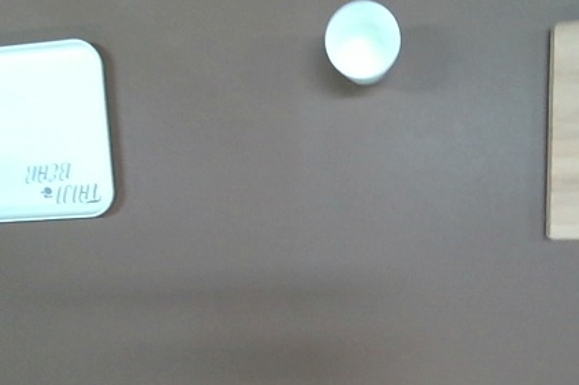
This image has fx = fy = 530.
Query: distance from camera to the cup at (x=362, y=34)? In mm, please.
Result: I'd estimate 562 mm.
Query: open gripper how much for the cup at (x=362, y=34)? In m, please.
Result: 0.077 m wide.
